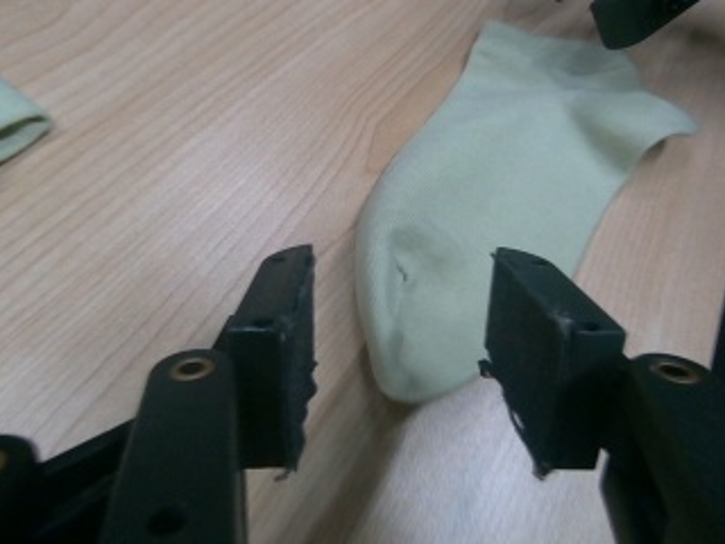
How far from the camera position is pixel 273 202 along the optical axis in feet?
0.511

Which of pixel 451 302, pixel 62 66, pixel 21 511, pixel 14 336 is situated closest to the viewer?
pixel 21 511

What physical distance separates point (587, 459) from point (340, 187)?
11.3cm

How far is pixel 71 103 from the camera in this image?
6.35 inches

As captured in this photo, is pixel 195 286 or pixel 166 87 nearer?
pixel 195 286

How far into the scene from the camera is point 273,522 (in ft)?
0.365

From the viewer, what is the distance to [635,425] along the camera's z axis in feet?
0.213

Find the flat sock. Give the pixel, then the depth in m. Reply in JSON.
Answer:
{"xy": [513, 171], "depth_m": 0.175}

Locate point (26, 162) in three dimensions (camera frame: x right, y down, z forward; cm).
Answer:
(-10.2, -3.3, 14.6)

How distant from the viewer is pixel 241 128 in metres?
0.169

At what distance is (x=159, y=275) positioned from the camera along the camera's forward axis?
0.136 meters

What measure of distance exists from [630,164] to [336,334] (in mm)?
130

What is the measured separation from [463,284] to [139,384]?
0.309 feet

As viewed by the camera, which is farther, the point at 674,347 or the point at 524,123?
the point at 524,123

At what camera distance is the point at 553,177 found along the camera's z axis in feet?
0.590

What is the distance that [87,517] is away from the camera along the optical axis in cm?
6.1

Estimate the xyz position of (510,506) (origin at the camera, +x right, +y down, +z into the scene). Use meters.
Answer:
(0.037, 0.059, 0.123)

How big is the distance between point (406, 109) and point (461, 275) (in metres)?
0.075
